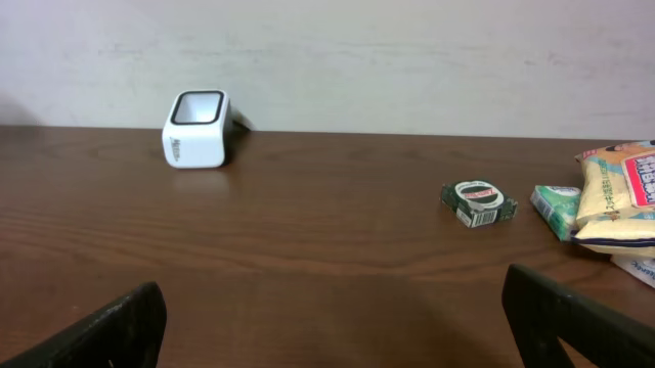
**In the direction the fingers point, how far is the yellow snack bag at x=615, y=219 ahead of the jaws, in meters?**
0.190m.

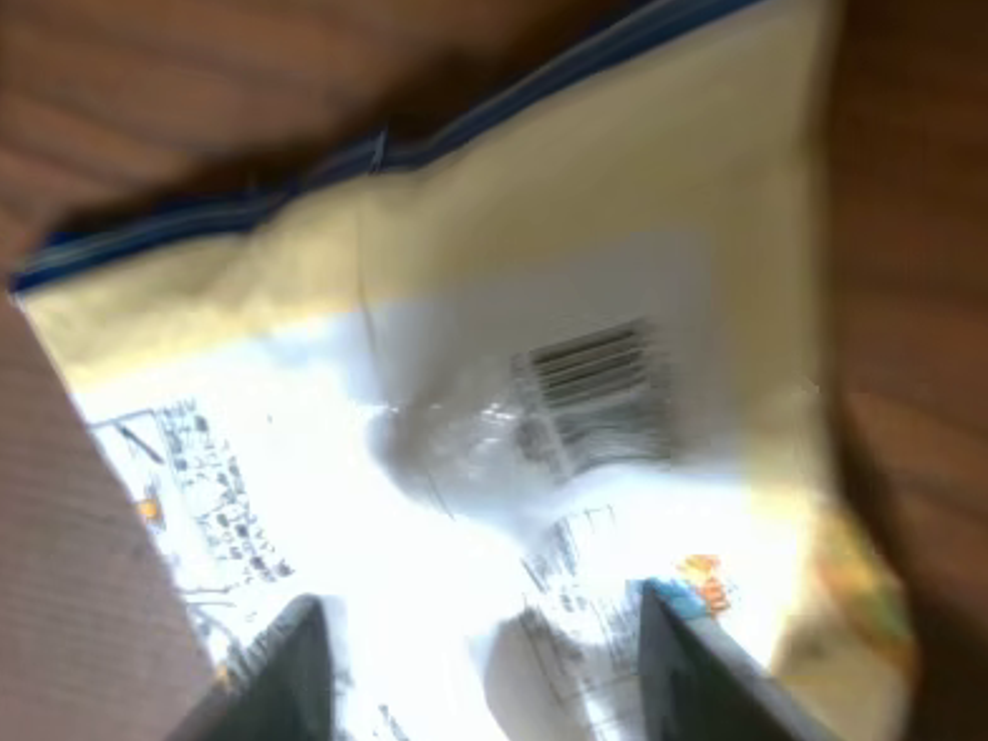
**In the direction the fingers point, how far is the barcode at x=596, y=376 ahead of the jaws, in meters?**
0.050m.

